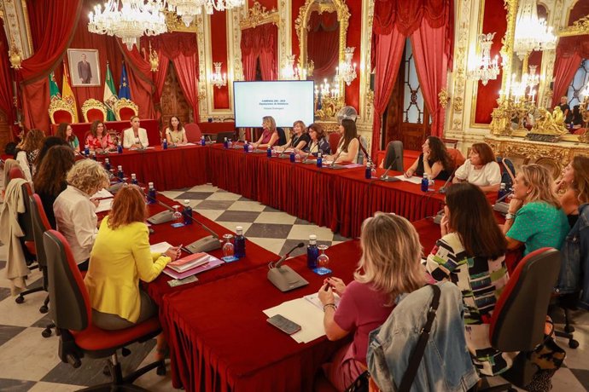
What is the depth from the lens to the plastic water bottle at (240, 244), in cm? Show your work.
Edge pixels: (239, 226), (239, 258)
True size across the view ≈ 18.1 cm
Size in pixels = 258 - 226 = 32 px
Focal length ≈ 420 px
Distance = focal length · true size / size in pixels = 420 · 18.1 / 32 = 237.6 cm
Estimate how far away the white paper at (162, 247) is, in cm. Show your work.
Edge pixels: (150, 250), (172, 245)
True size across the view ≈ 13.1 cm
Size in pixels = √((172 - 150)² + (250 - 245)²) = 23 px
Distance = focal length · true size / size in pixels = 420 · 13.1 / 23 = 239.2 cm
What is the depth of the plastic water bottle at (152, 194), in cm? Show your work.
Edge pixels: (151, 181), (151, 204)
True size across the view ≈ 18.9 cm
Size in pixels = 204 - 181 = 23 px
Distance = focal length · true size / size in pixels = 420 · 18.9 / 23 = 345.1 cm
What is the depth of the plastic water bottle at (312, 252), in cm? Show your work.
Edge pixels: (313, 234), (311, 269)
True size across the view ≈ 18.2 cm
Size in pixels = √((313 - 311)² + (269 - 234)²) = 35 px
Distance = focal length · true size / size in pixels = 420 · 18.2 / 35 = 218.4 cm
